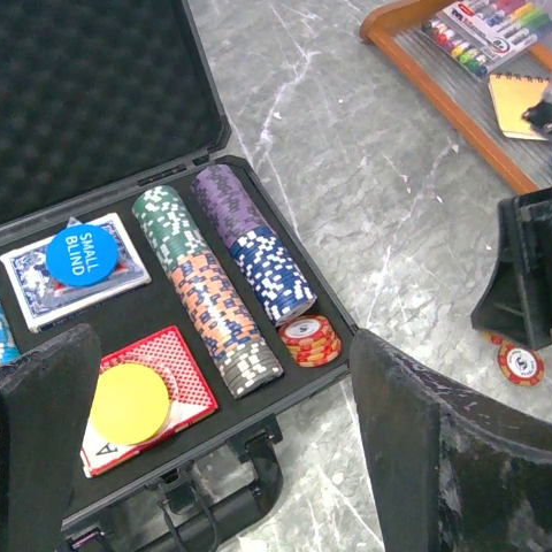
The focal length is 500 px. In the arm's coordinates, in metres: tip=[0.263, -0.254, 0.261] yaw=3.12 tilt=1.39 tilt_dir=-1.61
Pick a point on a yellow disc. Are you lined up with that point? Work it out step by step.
Yellow disc: at (129, 404)
Going straight down, the gripper lands at: (199, 451)
Gap right in the picture ~ -0.045 m
Gap up in the picture ~ 0.022 m
Picture right, in the arm's axes = (cos(yaw), sin(yaw)) = (cos(3.12), sin(3.12)) = (-1.000, 0.022)
Picture up, in the arm's axes = (-sin(yaw), cos(yaw)) = (-0.022, -1.000)
Move = gap right * picture right + gap up * picture up = -0.045 * (-1.000, 0.022) + 0.022 * (-0.022, -1.000) = (0.045, -0.023) m
Target = tip + move = (0.263, -0.254) + (0.045, -0.023) = (0.308, -0.277) m
Distance to move = sqrt(0.045**2 + (-0.023)**2) = 0.051 m
Lined up (within 0.02 m)? 0.051 >= 0.02, so no
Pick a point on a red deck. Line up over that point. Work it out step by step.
Red deck: at (177, 368)
Going straight down, the gripper lands at: (199, 451)
Gap right in the picture ~ -0.018 m
Gap up in the picture ~ 0.051 m
Picture right, in the arm's axes = (cos(yaw), sin(yaw)) = (cos(3.12), sin(3.12)) = (-1.000, 0.022)
Picture up, in the arm's axes = (-sin(yaw), cos(yaw)) = (-0.022, -1.000)
Move = gap right * picture right + gap up * picture up = -0.018 * (-1.000, 0.022) + 0.051 * (-0.022, -1.000) = (0.017, -0.051) m
Target = tip + move = (0.263, -0.254) + (0.017, -0.051) = (0.280, -0.305) m
Distance to move = sqrt(0.017**2 + (-0.051)**2) = 0.054 m
Lined up to begin with (within 0.02 m)? 0.054 >= 0.02, so no
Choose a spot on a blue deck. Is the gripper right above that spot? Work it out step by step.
Blue deck: at (28, 282)
Going straight down, the gripper lands at: (199, 451)
Gap right in the picture ~ -0.128 m
Gap up in the picture ~ 0.109 m
Picture right, in the arm's axes = (cos(yaw), sin(yaw)) = (cos(3.12), sin(3.12)) = (-1.000, 0.022)
Picture up, in the arm's axes = (-sin(yaw), cos(yaw)) = (-0.022, -1.000)
Move = gap right * picture right + gap up * picture up = -0.128 * (-1.000, 0.022) + 0.109 * (-0.022, -1.000) = (0.126, -0.112) m
Target = tip + move = (0.263, -0.254) + (0.126, -0.112) = (0.389, -0.366) m
Distance to move = sqrt(0.126**2 + (-0.112)**2) = 0.169 m
Lined up (within 0.02 m)? 0.169 >= 0.02, so no
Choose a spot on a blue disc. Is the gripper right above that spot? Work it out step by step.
Blue disc: at (81, 254)
Going straight down, the gripper lands at: (199, 451)
Gap right in the picture ~ -0.091 m
Gap up in the picture ~ 0.125 m
Picture right, in the arm's axes = (cos(yaw), sin(yaw)) = (cos(3.12), sin(3.12)) = (-1.000, 0.022)
Picture up, in the arm's axes = (-sin(yaw), cos(yaw)) = (-0.022, -1.000)
Move = gap right * picture right + gap up * picture up = -0.091 * (-1.000, 0.022) + 0.125 * (-0.022, -1.000) = (0.088, -0.127) m
Target = tip + move = (0.263, -0.254) + (0.088, -0.127) = (0.351, -0.381) m
Distance to move = sqrt(0.088**2 + (-0.127)**2) = 0.155 m
Lined up (within 0.02 m)? 0.155 >= 0.02, so no
